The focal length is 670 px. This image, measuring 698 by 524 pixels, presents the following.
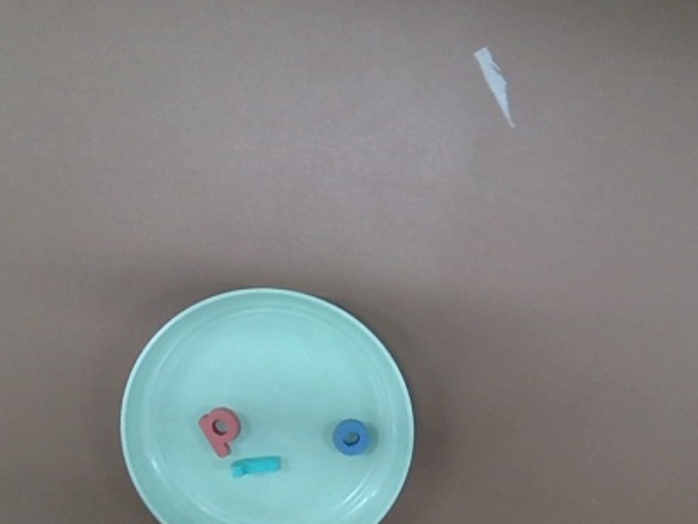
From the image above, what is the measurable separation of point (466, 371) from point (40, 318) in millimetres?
301

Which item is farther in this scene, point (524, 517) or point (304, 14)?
point (524, 517)

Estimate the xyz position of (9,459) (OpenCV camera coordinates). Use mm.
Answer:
(-249, 144, 468)

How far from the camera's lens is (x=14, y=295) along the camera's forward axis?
45.8 centimetres

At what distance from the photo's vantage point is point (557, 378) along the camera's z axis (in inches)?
18.31

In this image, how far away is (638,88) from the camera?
1.474 feet

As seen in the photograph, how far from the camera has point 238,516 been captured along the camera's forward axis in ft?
1.524

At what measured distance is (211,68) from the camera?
0.447m

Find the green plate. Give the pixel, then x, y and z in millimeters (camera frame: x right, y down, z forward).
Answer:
(271, 347), at (-54, 59, 456)

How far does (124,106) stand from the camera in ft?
1.471

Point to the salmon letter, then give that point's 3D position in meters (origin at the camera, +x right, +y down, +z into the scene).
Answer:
[219,433], at (-0.091, 0.121, 0.459)

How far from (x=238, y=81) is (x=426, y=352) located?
0.726ft

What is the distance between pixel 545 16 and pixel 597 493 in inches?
12.95

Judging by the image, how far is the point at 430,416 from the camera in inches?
18.38

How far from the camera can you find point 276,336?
0.455 meters

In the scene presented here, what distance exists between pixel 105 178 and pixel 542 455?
36.0cm

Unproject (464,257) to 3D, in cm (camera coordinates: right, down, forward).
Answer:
(7.8, -0.2, 45.8)
